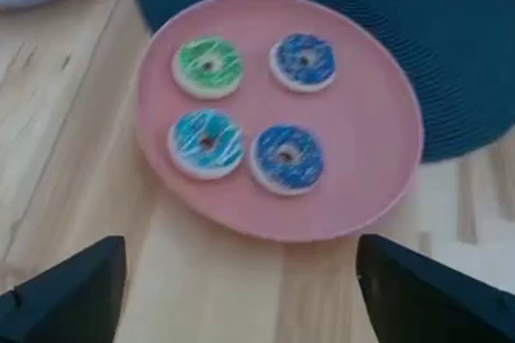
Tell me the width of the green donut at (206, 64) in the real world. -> ~49mm.
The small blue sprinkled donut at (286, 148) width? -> ~47mm.
